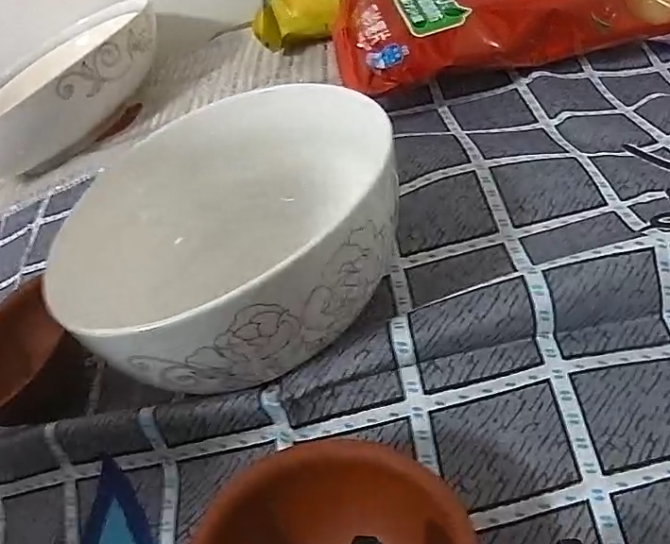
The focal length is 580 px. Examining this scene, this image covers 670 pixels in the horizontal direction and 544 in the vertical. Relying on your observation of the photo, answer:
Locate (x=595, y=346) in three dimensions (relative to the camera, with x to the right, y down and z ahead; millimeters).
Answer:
(78, 21, 162)

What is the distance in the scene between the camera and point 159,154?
8.88 inches

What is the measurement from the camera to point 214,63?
437mm

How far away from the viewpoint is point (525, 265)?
0.618 ft

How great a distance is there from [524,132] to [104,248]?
18.5 centimetres

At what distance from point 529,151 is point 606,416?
13.0cm

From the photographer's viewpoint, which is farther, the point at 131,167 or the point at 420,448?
the point at 131,167

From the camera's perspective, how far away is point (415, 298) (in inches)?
7.80

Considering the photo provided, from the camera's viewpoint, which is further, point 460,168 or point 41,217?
point 41,217

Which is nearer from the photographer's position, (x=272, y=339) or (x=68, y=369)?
(x=272, y=339)

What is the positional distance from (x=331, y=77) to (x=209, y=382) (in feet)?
0.799

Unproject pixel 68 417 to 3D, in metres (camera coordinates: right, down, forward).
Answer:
(-0.104, 0.049, 0.203)

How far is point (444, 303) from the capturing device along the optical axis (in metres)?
0.174

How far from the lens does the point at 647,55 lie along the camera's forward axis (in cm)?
28.4

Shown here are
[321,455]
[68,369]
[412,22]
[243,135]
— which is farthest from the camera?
[412,22]

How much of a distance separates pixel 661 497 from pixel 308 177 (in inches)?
6.26

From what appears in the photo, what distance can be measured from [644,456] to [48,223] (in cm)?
33.1

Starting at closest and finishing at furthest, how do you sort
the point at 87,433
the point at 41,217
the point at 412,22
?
the point at 87,433 → the point at 412,22 → the point at 41,217

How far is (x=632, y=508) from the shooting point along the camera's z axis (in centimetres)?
12.4

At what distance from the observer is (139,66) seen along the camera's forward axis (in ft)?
1.295

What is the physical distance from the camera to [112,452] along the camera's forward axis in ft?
0.601

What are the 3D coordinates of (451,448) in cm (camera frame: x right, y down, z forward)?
(3.2, 4.9, 15.4)

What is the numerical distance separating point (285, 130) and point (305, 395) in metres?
0.105
